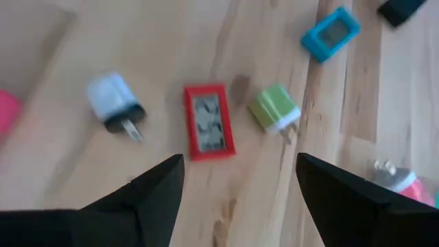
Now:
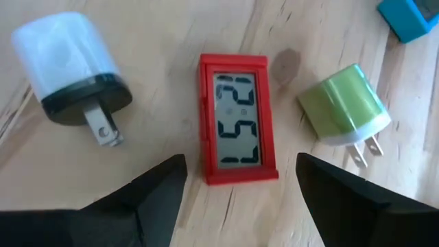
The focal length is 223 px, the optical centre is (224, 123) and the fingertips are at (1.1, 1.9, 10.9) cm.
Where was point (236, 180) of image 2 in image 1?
[211, 158]
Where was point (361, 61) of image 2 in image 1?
[291, 77]
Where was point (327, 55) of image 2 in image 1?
[267, 76]
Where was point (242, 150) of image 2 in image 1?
[213, 140]
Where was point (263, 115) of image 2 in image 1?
[224, 118]
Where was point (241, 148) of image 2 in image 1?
[212, 139]
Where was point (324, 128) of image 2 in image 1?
[264, 122]
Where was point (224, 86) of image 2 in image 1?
[199, 104]
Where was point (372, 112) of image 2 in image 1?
[290, 108]
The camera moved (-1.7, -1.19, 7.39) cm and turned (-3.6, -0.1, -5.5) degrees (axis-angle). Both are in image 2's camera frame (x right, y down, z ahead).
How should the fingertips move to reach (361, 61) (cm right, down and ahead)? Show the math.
In image 1: (291, 77)
Lens distortion: small
With the camera's turn undone = (291, 77) rotated by (3.6, 0.1, 5.5) degrees = (297, 69)
Parallax in x = 297 - 361 = -64 px
Pixels from centre = 297 - 224 = 73 px
Depth = (focal length × move right - pixels from centre × move ahead) / parallax = (223 × (-1.7) - 73 × 7.39) / (-64) = (-379.1 - 539.47) / (-64) = -918.57 / (-64) = 14.4 cm
Right of the camera = (x - centre x) × depth / focal length = (361 - 224) × 14.4 / 223 = 8.8 cm
Down from the camera = (y - centre y) × depth / focal length = (61 - 123) × 14.4 / 223 = -4.0 cm
Offset = (right, down, depth) - fingertips = (8.8, -4.0, 14.4) - (1.1, 1.9, 10.9) = (7.7, -5.9, 3.5) cm
Is that point where the fingertips would close? no
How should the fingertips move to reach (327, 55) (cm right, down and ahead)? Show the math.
In image 1: (267, 76)
Lens distortion: small
With the camera's turn undone = (267, 76) rotated by (3.6, 0.1, 5.5) degrees = (273, 66)
Parallax in x = 273 - 327 = -54 px
Pixels from centre = 273 - 224 = 49 px
Depth = (focal length × move right - pixels from centre × move ahead) / parallax = (223 × (-1.7) - 49 × 7.39) / (-54) = (-379.1 - 362.11) / (-54) = -741.21 / (-54) = 13.7 cm
Right of the camera = (x - centre x) × depth / focal length = (327 - 224) × 13.7 / 223 = 6.3 cm
Down from the camera = (y - centre y) × depth / focal length = (55 - 123) × 13.7 / 223 = -4.2 cm
Offset = (right, down, depth) - fingertips = (6.3, -4.2, 13.7) - (1.1, 1.9, 10.9) = (5.2, -6.1, 2.8) cm
Is that point where the fingertips would close? no
